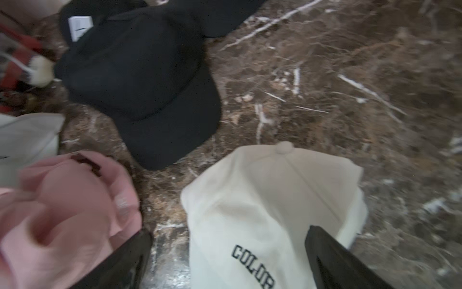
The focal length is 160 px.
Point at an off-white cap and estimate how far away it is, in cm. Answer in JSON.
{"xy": [254, 217], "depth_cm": 16.6}
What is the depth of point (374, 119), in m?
0.195
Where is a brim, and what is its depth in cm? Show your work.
Pixel: (161, 137)
Edges: (128, 149), (218, 94)
Span in pixels = sqrt((218 - 128)^2 + (149 - 94)^2) = 105 px
Actual span: about 16.8 cm
Distance = focal length * actual span / span in pixels = 160 * 16.8 / 105 = 25.6 cm
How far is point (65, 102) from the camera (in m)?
0.346
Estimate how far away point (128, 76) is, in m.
0.199
